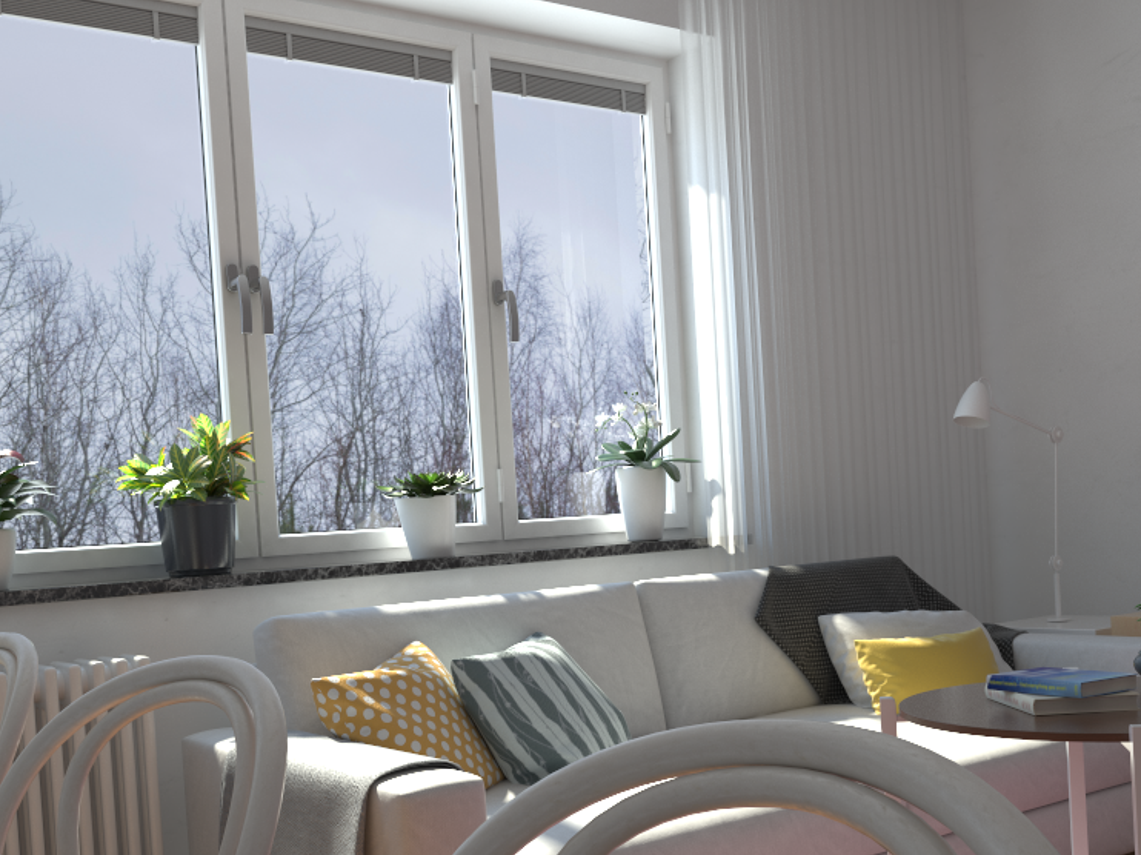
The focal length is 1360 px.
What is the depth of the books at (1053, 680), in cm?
213.6
